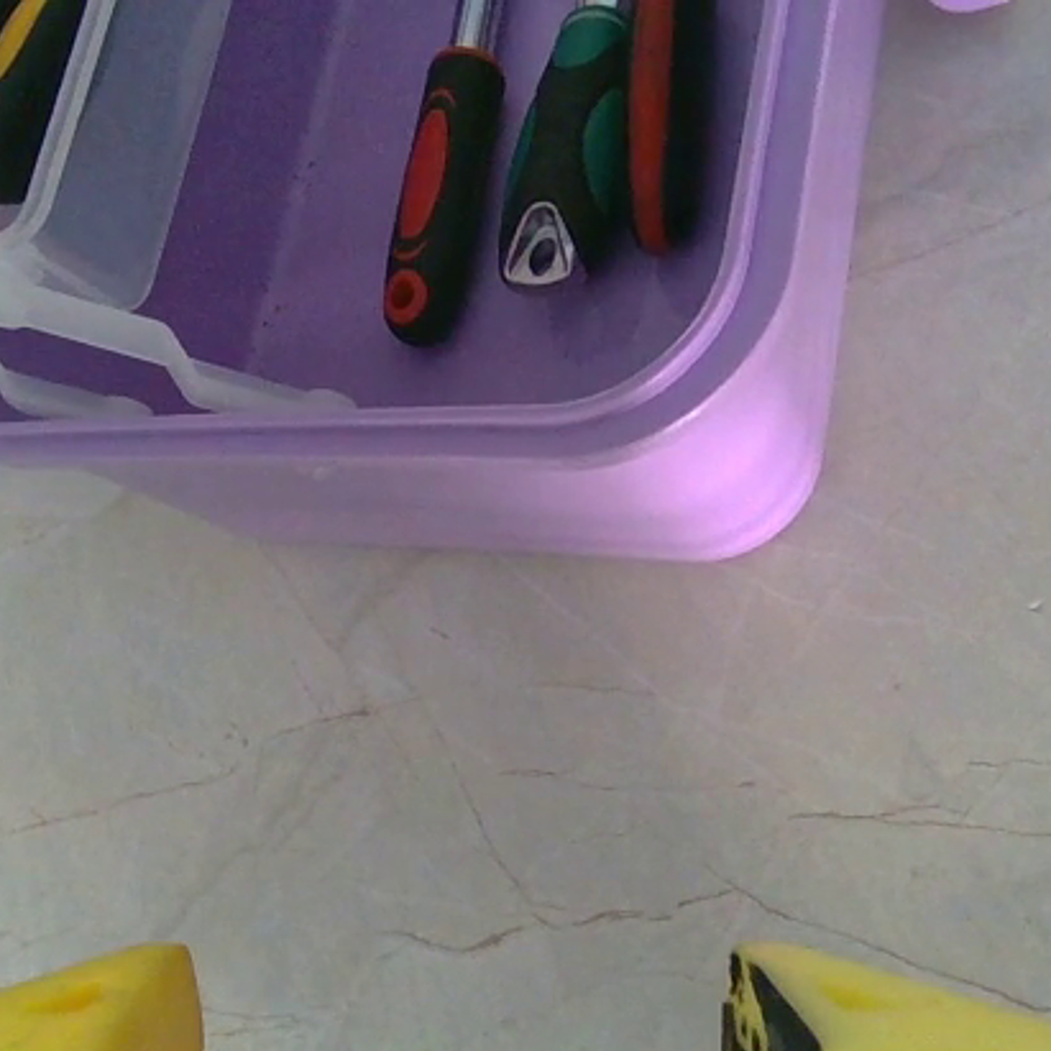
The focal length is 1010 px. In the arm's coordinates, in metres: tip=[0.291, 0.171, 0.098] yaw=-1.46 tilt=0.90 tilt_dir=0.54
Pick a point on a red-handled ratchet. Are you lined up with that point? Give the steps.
Red-handled ratchet: pixel (443, 180)
Where the gripper would land if lowered vertically: (703, 982)
Error right in the picture ~ -0.035 m
Error up in the picture ~ 0.162 m
Picture right, in the arm's axes = (cos(yaw), sin(yaw)) = (cos(-1.46), sin(-1.46)) = (0.111, -0.994)
Picture up, in the arm's axes = (-sin(yaw), cos(yaw)) = (0.994, 0.111)
Move = error right * picture right + error up * picture up = -0.035 * (0.111, -0.994) + 0.162 * (0.994, 0.111) = (0.157, 0.053) m
New position = tip + move = (0.291, 0.171) + (0.157, 0.053) = (0.448, 0.224) m
Distance to move = sqrt(0.157**2 + 0.053**2) = 0.166 m
Lined up (within 0.02 m)? 0.166 >= 0.02, so no
